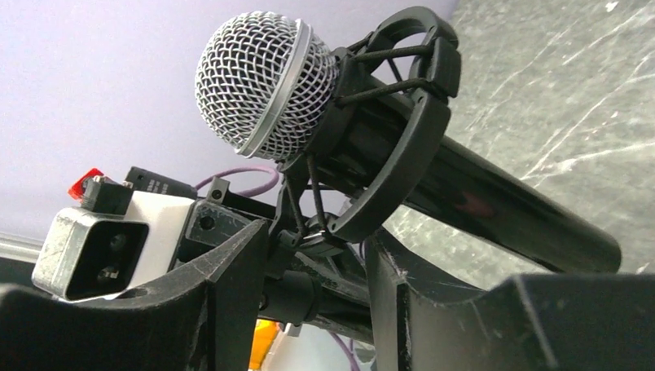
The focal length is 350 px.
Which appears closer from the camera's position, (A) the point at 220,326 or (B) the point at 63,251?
(A) the point at 220,326

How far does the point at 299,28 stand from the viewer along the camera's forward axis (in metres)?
0.131

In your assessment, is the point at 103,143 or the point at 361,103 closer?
the point at 361,103

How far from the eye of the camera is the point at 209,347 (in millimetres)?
80

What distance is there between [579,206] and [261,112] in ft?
1.135

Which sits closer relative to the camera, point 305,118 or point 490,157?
point 305,118

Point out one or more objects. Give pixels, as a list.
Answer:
- black shock mount (403,127)

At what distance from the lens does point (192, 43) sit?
0.608 m

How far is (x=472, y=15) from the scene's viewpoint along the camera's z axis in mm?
602

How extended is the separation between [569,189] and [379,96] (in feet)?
1.048

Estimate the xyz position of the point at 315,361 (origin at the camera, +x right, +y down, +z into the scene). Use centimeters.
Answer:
(-2.4, 35.4, 71.1)

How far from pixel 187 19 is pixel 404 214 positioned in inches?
19.41

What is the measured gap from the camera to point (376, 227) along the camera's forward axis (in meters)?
0.127

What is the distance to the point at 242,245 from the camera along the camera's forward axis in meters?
0.111

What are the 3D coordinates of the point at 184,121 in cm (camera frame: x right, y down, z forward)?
(-26.5, -11.8, 65.5)

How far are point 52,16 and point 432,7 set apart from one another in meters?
0.652

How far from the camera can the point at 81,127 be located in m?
0.623

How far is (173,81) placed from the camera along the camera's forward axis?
0.625 m
